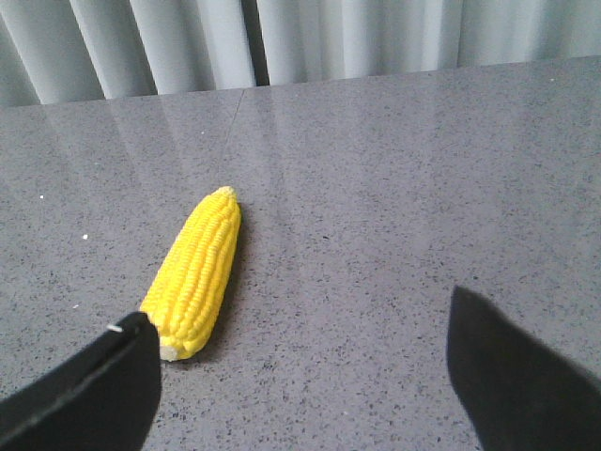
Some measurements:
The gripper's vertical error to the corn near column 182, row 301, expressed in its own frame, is 0.089 m down.
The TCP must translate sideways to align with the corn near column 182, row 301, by 0.080 m to the left.
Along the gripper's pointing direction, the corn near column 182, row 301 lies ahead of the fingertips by 0.167 m.
